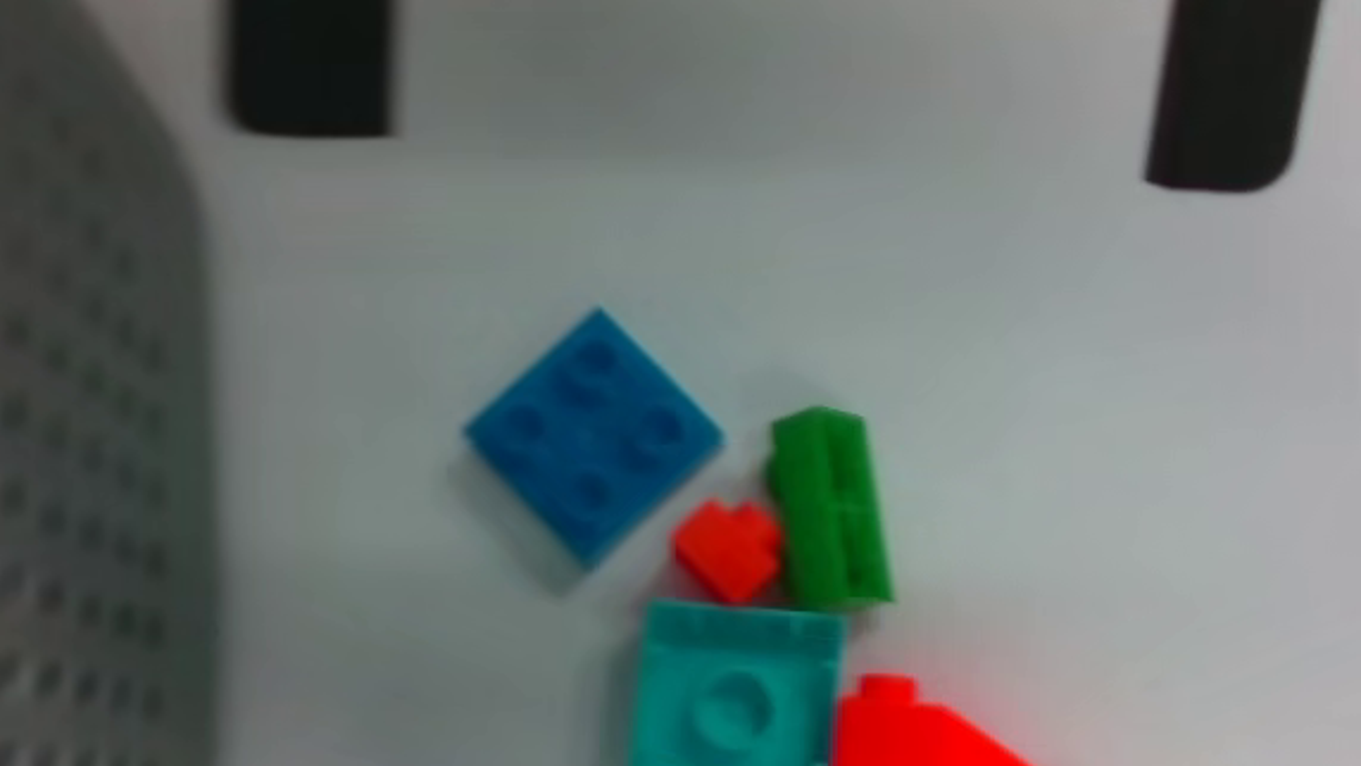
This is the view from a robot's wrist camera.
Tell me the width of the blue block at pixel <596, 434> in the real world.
3.0 cm
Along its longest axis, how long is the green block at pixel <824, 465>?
3.1 cm
